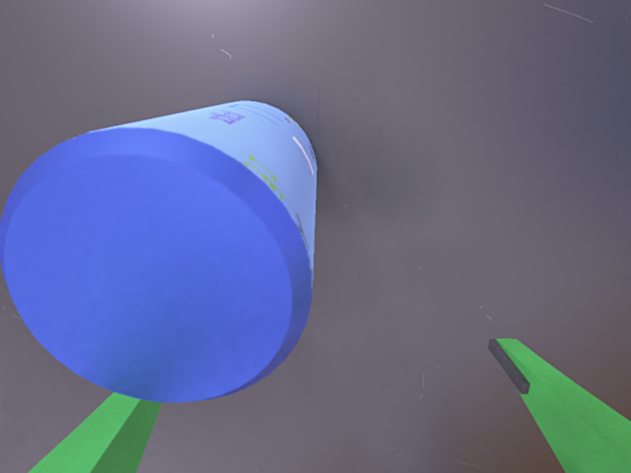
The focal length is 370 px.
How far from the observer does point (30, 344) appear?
23.2 centimetres

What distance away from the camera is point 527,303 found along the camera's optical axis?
0.217 metres

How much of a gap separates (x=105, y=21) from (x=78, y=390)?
0.226 meters

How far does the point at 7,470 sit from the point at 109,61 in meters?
0.312

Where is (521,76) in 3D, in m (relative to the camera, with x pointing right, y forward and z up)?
(0.095, 0.170, 0.074)

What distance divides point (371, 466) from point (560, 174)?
0.768ft

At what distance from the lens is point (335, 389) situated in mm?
244

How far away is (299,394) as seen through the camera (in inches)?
9.68

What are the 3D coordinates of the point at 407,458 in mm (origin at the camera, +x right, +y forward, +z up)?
(67, 268, -162)

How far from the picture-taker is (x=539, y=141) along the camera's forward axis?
7.13 inches

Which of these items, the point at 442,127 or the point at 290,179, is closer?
the point at 290,179

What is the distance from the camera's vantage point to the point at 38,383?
0.803ft

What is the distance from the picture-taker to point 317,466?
273mm

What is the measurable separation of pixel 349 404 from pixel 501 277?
0.422 ft

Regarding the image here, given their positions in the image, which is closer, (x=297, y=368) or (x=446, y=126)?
(x=446, y=126)

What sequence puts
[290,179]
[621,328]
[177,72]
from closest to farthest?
1. [290,179]
2. [177,72]
3. [621,328]

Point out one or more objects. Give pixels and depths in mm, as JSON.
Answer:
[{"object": "can", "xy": [168, 250], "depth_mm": 71}]

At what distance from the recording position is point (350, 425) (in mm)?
256
